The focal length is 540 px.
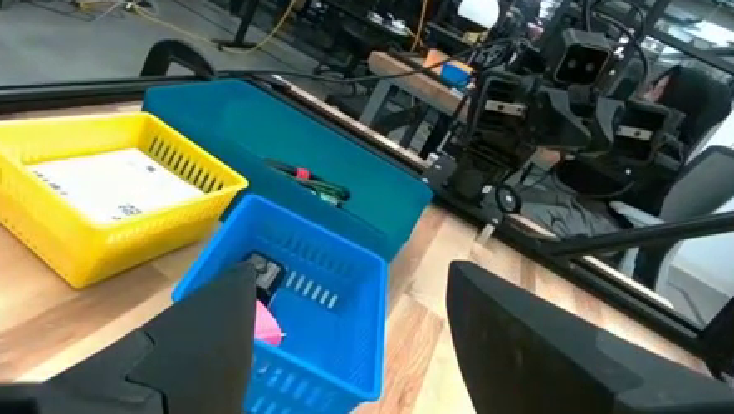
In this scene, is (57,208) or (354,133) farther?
(354,133)

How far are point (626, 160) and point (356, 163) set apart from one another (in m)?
0.285

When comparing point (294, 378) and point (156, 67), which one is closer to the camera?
point (294, 378)

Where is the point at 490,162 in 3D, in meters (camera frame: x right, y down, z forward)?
(0.164, -0.061, 0.745)

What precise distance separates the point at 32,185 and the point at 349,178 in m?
0.345

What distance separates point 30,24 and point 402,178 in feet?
11.294

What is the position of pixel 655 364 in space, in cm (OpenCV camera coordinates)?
(3.5, 1.9, 6.9)

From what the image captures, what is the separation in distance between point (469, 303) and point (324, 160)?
1.622 feet

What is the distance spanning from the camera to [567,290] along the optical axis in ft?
2.370

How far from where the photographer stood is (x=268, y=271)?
0.352 meters

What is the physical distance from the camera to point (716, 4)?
155.22 inches

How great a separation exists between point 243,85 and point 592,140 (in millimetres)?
359

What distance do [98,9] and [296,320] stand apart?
14.746 feet

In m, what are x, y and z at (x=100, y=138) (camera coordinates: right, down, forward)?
(-0.197, -0.050, 0.376)

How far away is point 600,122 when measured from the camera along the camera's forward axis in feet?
1.757

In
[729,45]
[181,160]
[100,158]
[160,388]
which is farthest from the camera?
[729,45]

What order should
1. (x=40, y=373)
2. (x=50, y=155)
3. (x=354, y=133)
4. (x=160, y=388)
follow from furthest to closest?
(x=354, y=133), (x=50, y=155), (x=40, y=373), (x=160, y=388)

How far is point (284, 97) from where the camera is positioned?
852 mm

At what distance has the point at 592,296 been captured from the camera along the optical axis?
2.449 ft

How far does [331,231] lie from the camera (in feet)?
1.376

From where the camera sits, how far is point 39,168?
32.7cm

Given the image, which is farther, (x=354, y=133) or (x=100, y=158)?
(x=354, y=133)

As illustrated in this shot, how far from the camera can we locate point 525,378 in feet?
0.261
